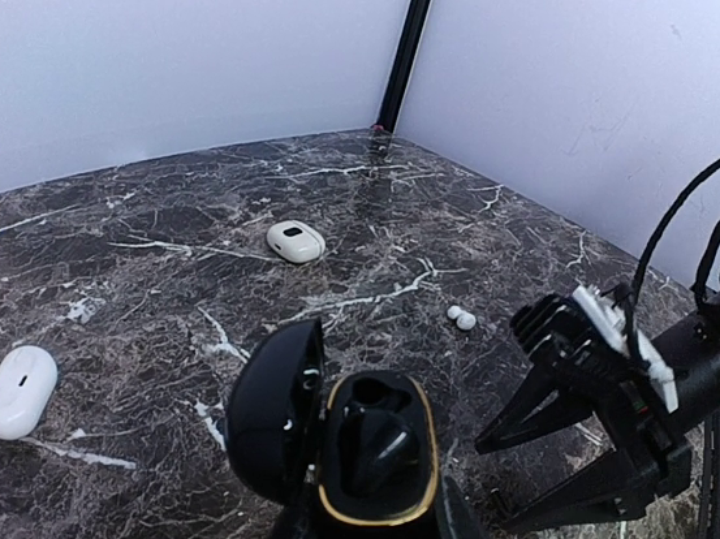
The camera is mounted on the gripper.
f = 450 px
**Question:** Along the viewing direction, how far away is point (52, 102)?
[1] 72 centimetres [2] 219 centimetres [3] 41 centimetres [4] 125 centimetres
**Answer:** 3

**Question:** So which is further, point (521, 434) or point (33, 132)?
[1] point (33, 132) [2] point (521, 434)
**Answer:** 1

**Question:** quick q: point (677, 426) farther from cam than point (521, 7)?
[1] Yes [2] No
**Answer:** 2

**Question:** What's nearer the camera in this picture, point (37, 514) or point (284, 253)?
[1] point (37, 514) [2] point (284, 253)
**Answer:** 1

